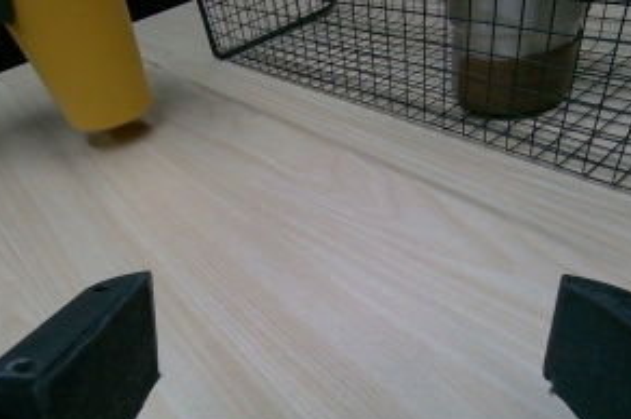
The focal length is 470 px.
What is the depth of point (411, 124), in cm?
28.2
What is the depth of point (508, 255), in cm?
19.0
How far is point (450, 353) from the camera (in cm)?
16.2
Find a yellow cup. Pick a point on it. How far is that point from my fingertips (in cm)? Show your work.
Where the fingertips would meet: pixel (341, 286), depth ≈ 11.2 cm
Yellow cup: pixel (74, 37), depth ≈ 26.9 cm
Forward = object depth - fingertip depth = 26.9 - 11.2 = 15.7 cm
Right of the fingertips ≈ -14.1 cm
Down from the fingertips ≈ -13.4 cm
Distance = √(forward² + right² + down²) = √(15.7² + (-14.1)² + (-13.4)²) = 25.0 cm
